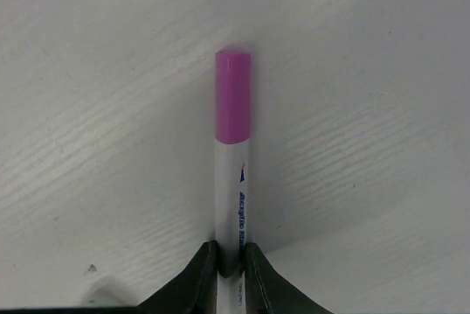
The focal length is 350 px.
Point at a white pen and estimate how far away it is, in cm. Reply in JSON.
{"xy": [231, 64], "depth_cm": 11.5}
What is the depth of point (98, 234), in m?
0.151
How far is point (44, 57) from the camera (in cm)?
12.5
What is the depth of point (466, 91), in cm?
12.5
